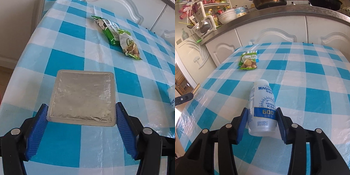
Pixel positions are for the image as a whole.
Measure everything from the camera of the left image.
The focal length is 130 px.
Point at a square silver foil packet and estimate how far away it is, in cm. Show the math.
Position in the image: (83, 97)
Edges: (51, 96), (115, 99)
Size in the image = sqrt((115 - 51)**2 + (99 - 96)**2) = 64 px
Actual size ~ 6.3 cm
Depth = focal length * actual size / size in the image = 130 * 6.3 / 64 = 12.8 cm
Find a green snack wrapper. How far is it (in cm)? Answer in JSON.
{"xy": [117, 34], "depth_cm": 30.0}
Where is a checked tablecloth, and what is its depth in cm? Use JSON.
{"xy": [62, 53], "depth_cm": 21.0}
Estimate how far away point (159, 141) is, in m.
0.061
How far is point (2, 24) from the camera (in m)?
0.488
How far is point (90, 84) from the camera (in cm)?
13.2
